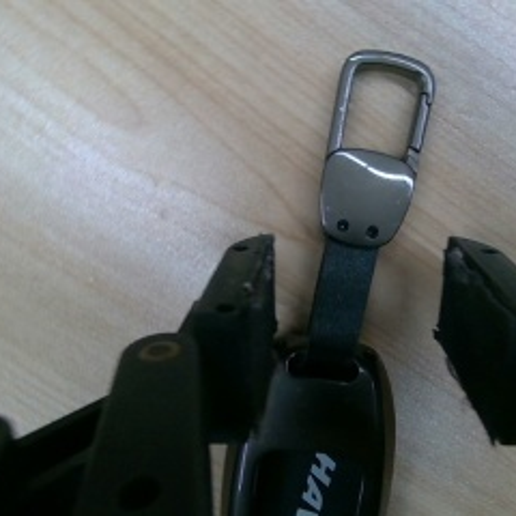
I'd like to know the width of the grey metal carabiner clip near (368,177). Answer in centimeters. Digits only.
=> 2.1
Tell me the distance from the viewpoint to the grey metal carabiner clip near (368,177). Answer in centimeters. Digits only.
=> 10.4
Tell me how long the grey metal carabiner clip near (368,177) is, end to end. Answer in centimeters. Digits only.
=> 4.3
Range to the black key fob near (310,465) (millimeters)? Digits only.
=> 88
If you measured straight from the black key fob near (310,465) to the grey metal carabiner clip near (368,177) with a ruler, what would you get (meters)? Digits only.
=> 0.060
